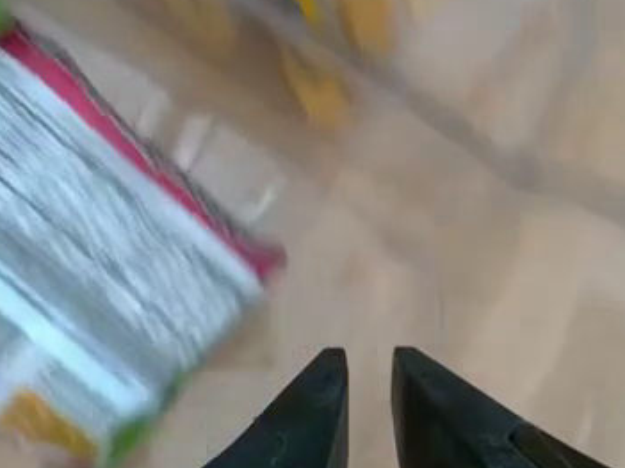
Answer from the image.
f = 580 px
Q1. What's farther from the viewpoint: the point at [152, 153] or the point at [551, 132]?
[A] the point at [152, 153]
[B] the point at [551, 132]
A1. [B] the point at [551, 132]

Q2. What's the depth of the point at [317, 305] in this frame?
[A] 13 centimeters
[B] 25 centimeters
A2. [B] 25 centimeters

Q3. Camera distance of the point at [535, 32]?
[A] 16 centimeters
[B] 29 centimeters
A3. [B] 29 centimeters

